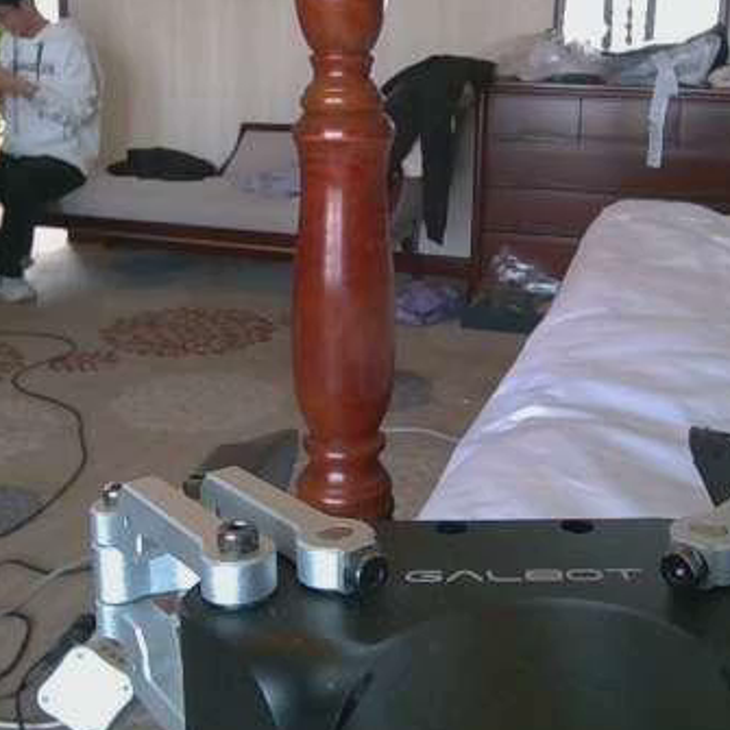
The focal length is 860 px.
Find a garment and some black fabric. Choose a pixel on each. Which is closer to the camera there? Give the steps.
Garment: at (51, 123), depth ≈ 333.8 cm
Black fabric: at (149, 162), depth ≈ 391.6 cm
Comparison: 333.8 < 391.6
Closer: garment
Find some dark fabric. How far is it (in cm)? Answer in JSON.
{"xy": [22, 184], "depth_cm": 325.9}
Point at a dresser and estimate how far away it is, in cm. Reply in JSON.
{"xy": [561, 149], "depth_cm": 323.9}
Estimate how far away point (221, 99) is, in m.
4.009
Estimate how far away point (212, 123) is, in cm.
403.8
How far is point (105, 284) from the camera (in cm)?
344.7
